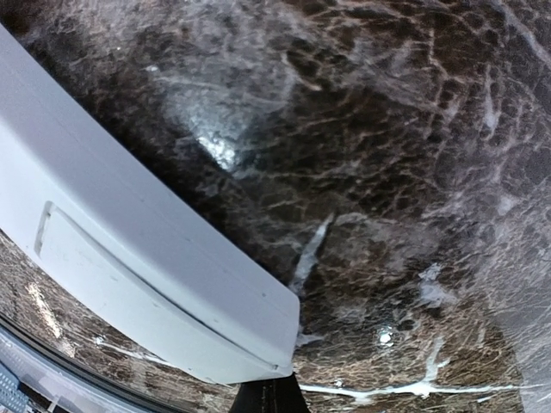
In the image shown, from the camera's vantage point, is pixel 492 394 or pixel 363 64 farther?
pixel 492 394

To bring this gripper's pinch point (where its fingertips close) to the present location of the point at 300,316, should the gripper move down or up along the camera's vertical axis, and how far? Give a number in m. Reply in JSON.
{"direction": "up", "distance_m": 0.021}

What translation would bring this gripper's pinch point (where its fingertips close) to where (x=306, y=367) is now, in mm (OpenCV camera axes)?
(14, 8, 4)

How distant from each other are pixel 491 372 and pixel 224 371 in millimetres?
115

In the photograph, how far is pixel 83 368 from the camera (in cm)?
16.8

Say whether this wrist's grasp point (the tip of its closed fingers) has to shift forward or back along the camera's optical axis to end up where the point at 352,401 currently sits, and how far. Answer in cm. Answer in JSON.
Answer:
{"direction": "forward", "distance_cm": 1.9}

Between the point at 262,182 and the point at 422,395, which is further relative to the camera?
the point at 422,395

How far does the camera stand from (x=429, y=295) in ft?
0.225

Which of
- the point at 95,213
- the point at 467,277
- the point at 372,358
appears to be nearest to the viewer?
the point at 95,213

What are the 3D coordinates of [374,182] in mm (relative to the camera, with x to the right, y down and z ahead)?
(21, -5, 54)

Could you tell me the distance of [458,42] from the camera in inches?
1.46

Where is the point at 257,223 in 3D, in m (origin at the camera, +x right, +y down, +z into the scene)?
(-0.002, 0.004, 0.064)

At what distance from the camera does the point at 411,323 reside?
0.075 m

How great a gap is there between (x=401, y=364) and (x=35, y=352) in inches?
11.50

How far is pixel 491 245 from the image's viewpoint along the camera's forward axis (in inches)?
2.24

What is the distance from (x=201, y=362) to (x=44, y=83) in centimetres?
7.2

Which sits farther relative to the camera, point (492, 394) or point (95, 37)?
point (492, 394)

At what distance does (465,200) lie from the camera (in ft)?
0.172

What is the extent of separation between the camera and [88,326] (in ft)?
0.387

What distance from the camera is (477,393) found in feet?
0.332

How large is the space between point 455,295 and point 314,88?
0.065 metres

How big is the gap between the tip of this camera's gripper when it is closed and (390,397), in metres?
0.066

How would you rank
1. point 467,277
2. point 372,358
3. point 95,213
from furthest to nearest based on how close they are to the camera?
point 372,358
point 467,277
point 95,213

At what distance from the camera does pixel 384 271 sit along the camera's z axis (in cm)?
6.6

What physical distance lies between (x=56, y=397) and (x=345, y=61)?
60.4cm

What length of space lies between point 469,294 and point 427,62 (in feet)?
0.205

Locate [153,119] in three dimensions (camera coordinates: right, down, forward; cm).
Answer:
(-2.3, -1.8, 5.5)
